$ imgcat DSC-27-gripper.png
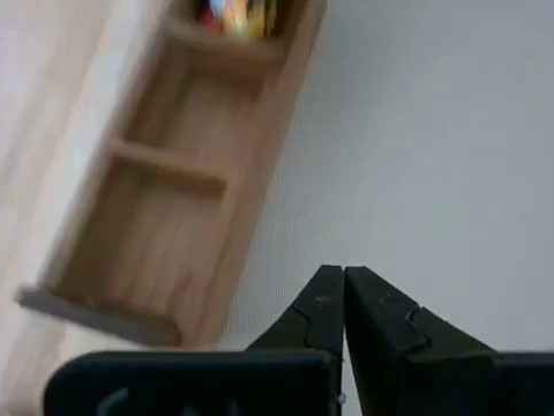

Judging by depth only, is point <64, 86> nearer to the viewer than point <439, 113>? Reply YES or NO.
NO
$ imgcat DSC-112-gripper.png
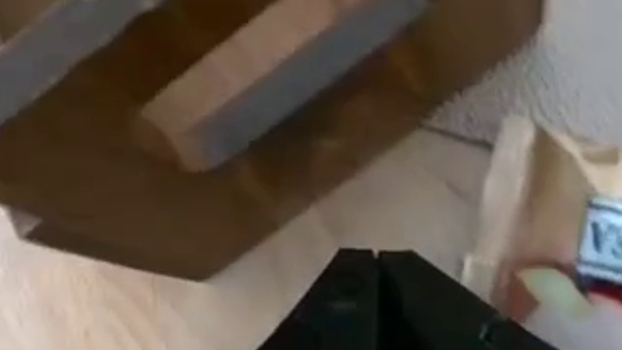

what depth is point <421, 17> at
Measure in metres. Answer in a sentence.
It's 0.083 metres away.
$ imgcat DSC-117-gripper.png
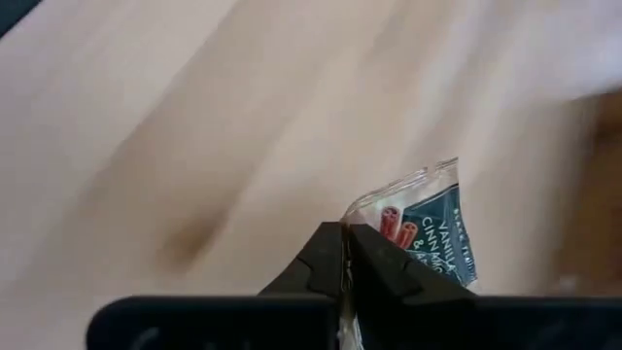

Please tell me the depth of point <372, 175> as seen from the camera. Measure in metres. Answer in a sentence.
Its depth is about 0.157 metres.
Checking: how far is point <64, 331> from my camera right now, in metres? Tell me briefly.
Depth: 0.103 metres.
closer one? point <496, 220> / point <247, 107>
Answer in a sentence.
Point <247, 107> is nearer.
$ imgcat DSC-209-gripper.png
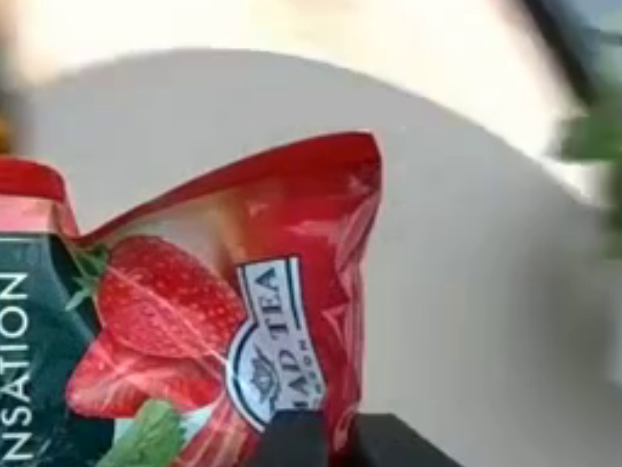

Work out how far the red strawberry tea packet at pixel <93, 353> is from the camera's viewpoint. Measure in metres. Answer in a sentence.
It's 0.105 metres away.
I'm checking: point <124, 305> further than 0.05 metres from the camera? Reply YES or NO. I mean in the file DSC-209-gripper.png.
YES
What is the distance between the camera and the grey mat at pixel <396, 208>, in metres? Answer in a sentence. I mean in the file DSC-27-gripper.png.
Its depth is about 0.216 metres.
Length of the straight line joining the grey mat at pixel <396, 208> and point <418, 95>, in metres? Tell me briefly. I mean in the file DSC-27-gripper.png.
Approximately 0.079 metres.
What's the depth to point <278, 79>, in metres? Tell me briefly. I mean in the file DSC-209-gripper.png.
0.373 metres, roughly.
